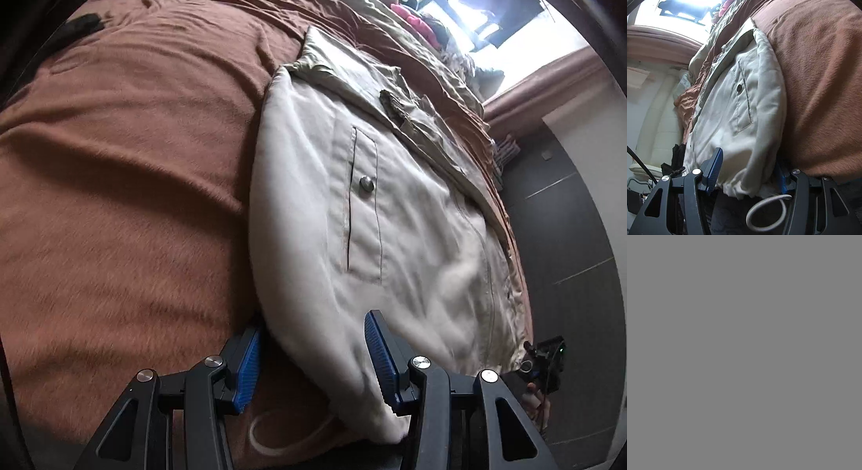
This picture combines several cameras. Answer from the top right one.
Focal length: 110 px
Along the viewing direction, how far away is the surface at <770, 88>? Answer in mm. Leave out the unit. 90
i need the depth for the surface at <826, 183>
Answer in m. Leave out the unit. 0.056
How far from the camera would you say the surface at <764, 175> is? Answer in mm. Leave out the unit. 89
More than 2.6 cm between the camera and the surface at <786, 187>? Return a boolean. True
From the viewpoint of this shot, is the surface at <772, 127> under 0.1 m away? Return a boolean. True
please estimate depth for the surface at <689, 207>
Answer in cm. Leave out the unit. 4.2
